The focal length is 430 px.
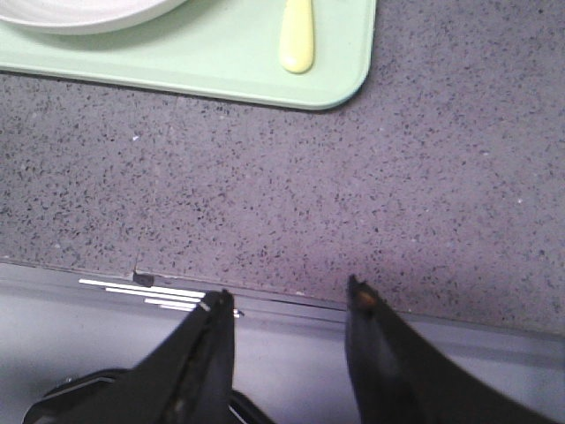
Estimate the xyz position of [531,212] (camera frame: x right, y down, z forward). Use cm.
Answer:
(14.6, 0.6, 25.6)

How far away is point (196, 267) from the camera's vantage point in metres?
0.25

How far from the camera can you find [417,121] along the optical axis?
0.903 feet

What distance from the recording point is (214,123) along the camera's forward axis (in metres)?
0.28

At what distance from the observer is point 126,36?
0.30 m

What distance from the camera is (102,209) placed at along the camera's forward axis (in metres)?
0.26

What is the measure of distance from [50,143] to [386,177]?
0.21 metres

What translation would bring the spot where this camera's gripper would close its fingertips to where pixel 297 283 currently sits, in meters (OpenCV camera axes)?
(0.007, 0.014, 0.129)

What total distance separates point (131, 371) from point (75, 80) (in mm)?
261

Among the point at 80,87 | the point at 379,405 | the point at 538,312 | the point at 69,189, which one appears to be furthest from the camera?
the point at 80,87

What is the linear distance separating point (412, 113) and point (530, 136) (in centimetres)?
7.2

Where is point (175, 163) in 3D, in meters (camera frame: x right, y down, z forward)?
(-0.065, -0.023, 0.269)

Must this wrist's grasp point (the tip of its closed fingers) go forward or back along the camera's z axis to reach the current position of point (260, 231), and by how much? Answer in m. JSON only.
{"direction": "forward", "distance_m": 0.138}

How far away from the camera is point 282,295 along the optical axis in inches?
9.75

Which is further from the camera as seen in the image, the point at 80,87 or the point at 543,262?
the point at 80,87

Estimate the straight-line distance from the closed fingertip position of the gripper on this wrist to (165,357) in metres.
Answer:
0.04

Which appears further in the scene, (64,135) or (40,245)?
(64,135)

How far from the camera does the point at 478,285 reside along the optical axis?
24.3cm

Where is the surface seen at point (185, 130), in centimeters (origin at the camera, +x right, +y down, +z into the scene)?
(-5.9, -4.5, 27.6)

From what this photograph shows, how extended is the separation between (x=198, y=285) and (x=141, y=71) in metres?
0.14

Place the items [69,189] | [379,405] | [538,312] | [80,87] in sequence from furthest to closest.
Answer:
[80,87], [69,189], [538,312], [379,405]

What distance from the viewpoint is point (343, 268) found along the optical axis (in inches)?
9.74

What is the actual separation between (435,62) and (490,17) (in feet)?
0.18

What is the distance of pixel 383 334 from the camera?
0.284 feet

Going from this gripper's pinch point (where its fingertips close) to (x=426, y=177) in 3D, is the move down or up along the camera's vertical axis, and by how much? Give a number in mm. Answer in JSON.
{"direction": "up", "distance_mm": 46}

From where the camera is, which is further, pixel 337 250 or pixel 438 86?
pixel 438 86
